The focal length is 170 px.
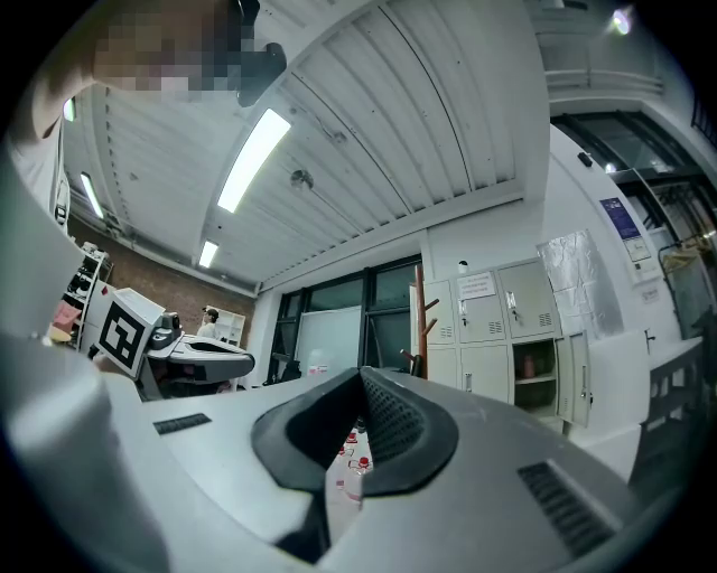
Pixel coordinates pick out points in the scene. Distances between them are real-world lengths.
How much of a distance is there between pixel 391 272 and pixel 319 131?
6.414 ft

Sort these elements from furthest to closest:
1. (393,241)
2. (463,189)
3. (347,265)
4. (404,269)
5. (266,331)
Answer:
(266,331), (347,265), (404,269), (393,241), (463,189)

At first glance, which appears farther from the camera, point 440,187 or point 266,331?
point 266,331

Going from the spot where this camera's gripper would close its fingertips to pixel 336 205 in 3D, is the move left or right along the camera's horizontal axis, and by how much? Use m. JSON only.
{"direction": "left", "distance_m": 0.269}

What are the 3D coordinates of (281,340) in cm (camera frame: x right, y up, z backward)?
(-181.5, -130.7, -363.7)

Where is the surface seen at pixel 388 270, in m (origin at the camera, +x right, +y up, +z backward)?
(0.433, 0.222, -2.531)

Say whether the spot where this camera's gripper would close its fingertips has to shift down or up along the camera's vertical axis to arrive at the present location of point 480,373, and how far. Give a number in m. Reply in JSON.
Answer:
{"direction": "down", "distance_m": 0.442}

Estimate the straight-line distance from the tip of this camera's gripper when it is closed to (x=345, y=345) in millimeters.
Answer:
2504

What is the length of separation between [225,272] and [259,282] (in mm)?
956

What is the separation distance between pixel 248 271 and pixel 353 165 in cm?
363.6

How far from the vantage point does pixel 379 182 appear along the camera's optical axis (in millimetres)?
1598

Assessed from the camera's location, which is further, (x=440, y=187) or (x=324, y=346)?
(x=324, y=346)

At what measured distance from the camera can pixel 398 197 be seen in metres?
1.753

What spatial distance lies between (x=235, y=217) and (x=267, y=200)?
70.7 cm

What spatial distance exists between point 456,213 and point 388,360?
1.939m

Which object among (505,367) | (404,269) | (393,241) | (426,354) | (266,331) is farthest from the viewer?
(266,331)

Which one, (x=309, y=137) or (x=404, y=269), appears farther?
(x=404, y=269)

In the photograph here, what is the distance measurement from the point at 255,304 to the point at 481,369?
511.1 cm

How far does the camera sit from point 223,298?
3.727 m

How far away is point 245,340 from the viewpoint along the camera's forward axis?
12.780 ft

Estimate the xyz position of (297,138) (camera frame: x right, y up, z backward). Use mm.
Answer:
(-551, 1302, -1170)

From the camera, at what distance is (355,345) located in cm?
233.9

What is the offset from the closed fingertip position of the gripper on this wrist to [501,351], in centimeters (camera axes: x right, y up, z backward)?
(78.4, -31.6, -62.5)

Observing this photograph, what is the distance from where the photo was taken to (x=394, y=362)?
1.997 meters

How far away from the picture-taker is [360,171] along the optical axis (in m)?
1.495

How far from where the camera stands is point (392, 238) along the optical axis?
2.077 metres

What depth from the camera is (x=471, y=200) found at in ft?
4.918
